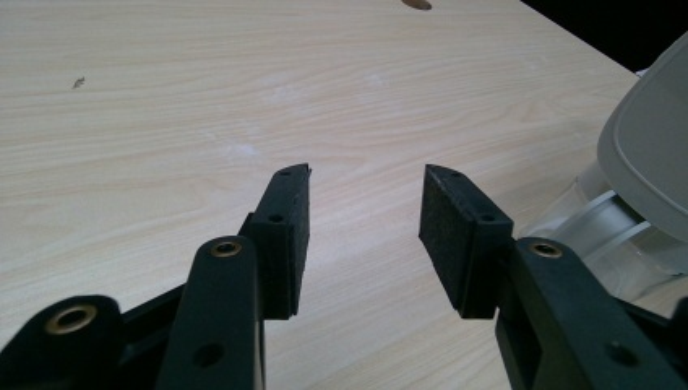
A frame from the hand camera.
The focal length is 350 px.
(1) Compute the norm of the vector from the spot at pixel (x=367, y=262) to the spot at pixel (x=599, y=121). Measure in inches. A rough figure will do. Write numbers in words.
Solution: Fourteen inches
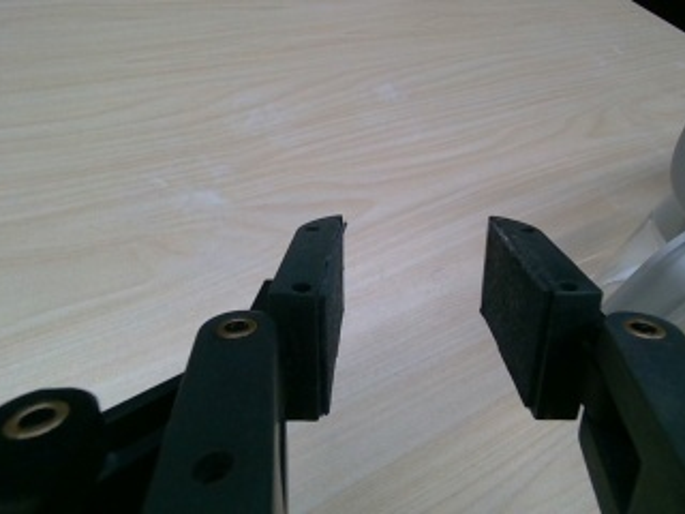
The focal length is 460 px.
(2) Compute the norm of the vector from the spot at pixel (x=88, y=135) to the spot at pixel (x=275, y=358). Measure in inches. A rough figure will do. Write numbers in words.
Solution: Ten inches
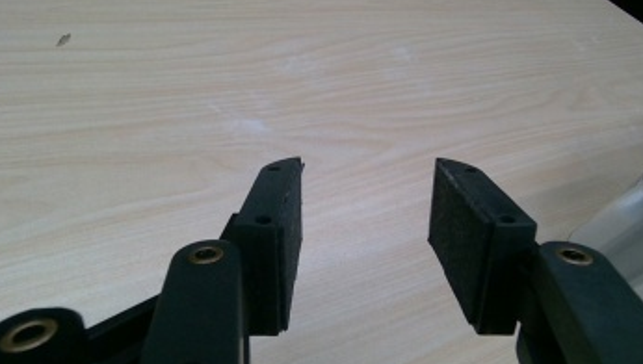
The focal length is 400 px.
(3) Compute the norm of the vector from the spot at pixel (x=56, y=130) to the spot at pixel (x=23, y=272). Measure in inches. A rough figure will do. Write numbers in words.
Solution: Three inches
